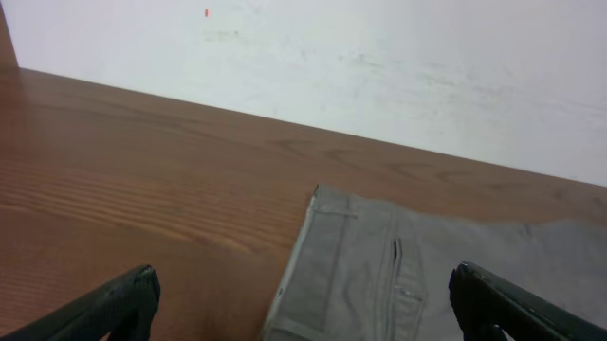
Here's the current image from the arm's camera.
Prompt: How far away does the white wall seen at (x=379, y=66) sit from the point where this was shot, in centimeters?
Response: About 54.7 cm

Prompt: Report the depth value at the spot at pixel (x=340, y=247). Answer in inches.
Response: About 13.6 in

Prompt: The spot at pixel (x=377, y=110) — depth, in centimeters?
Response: About 58.9 cm

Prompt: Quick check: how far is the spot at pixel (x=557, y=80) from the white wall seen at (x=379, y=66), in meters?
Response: About 0.322 m

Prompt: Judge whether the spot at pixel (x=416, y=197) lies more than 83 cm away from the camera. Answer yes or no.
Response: No

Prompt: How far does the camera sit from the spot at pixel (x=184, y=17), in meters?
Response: About 0.516 m

